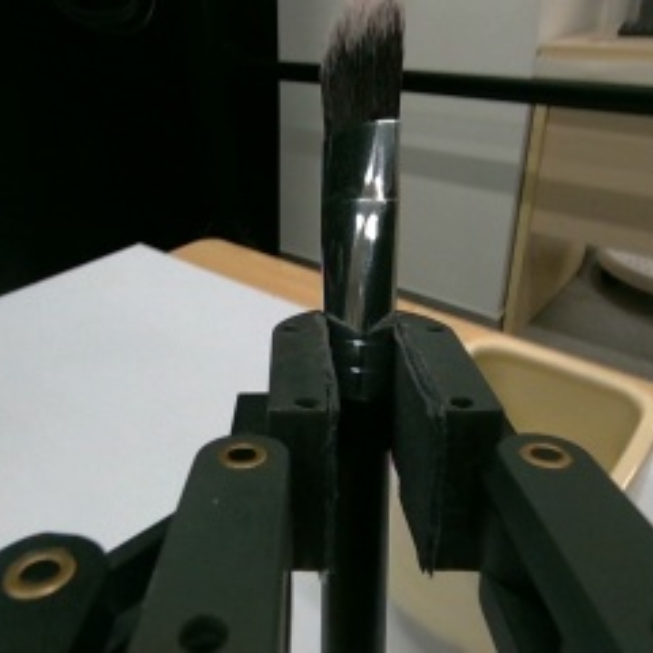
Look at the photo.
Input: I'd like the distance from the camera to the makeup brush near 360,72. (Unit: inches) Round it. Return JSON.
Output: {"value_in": 3}
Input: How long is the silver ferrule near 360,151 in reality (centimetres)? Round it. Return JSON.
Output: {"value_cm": 4}
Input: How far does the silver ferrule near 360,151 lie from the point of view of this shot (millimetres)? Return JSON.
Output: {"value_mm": 82}
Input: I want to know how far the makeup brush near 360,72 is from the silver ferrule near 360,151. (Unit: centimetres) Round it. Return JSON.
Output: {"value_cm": 1}
